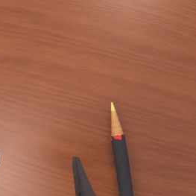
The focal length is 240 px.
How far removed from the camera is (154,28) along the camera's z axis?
19.1 centimetres

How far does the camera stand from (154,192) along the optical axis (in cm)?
17.2

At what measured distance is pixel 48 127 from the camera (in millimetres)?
174

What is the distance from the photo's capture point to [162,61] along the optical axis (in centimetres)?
18.7

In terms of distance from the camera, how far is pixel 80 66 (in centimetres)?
18.2

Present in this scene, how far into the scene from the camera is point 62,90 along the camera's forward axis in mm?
178

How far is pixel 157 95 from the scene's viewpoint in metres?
0.18
